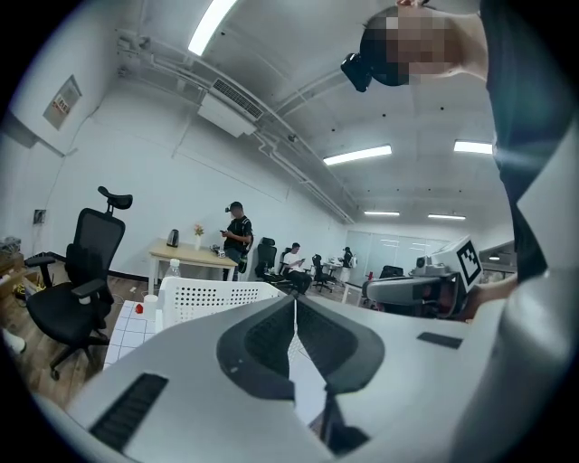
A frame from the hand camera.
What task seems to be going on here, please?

Someone seems to be operating or demonstrating a gripper device near a white perforated basket, though the exact task isn't clear.

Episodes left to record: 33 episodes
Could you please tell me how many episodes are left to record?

There are 33 episodes left to record.

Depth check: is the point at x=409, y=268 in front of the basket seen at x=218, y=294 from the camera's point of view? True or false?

false

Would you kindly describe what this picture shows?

A fisheye view from a gripper shows its dark jaws in front of a white perforated basket, with a person close by on the right and other people, desks and office chairs in a white-walled room.

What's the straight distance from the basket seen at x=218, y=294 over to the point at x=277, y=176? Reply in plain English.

317 cm or so.

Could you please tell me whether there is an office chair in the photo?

Yes, there is a black office chair on the left side.

